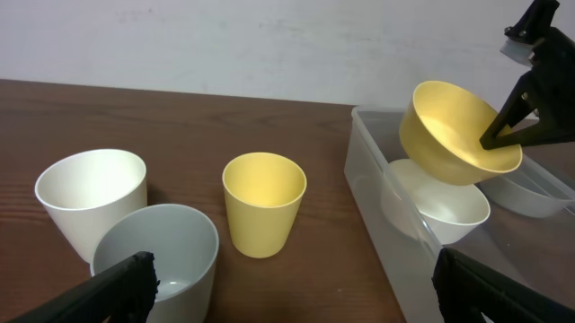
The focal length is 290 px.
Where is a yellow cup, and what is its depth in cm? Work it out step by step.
Pixel: (264, 179)
Opposite edges: (264, 152), (264, 257)
Size in the image = 257 − 152 = 105 px
Physical size ≈ 10.2 cm
Distance from the camera = focal length × physical size ÷ size in the image = 290 × 10.2 ÷ 105 = 28.2 cm
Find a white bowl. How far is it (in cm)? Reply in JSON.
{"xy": [452, 205], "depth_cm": 35.3}
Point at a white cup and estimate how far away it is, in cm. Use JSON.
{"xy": [91, 189], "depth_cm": 26.7}
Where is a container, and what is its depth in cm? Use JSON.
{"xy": [522, 245], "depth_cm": 35.6}
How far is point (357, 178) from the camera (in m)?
0.36
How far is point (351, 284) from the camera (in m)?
0.28
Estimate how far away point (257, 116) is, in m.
0.54
